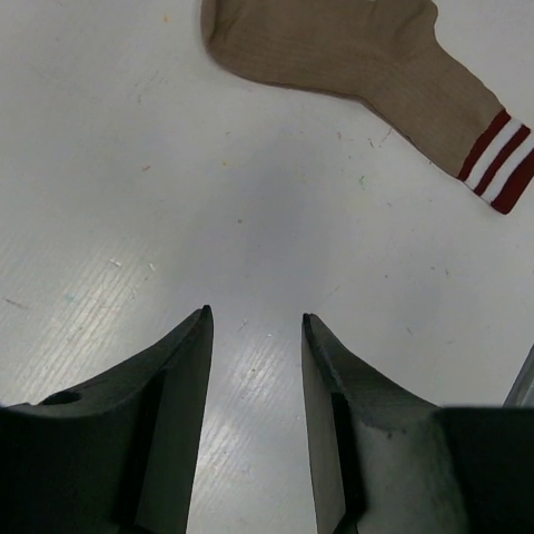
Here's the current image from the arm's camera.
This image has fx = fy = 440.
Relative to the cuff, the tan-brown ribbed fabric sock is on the left in the image.
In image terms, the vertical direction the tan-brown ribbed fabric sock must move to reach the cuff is down.
